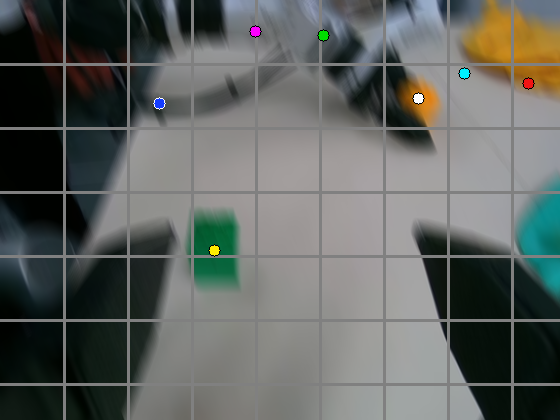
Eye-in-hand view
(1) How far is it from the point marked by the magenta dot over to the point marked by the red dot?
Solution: Approx. 419 millimeters
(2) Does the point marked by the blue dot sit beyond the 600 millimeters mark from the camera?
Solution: No
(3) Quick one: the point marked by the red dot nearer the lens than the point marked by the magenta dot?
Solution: No
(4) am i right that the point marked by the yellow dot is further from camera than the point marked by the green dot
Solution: No
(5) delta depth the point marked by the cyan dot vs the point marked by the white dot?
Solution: Approx. 150 millimeters
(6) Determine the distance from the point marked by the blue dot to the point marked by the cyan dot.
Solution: Approx. 430 millimeters
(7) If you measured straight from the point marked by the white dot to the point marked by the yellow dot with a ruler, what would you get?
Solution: Approx. 272 millimeters
